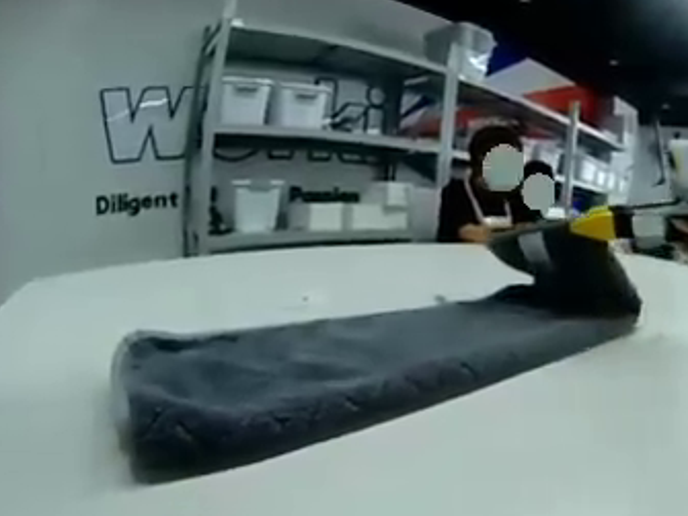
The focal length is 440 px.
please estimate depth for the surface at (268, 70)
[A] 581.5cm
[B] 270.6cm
B
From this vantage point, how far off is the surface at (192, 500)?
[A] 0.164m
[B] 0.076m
A
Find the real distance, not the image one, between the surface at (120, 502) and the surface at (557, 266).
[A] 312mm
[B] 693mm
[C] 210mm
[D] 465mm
D
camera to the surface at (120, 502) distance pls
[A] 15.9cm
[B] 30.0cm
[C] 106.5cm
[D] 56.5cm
A
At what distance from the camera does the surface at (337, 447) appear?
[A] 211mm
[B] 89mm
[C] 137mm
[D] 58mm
A
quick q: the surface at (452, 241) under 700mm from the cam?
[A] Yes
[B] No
B
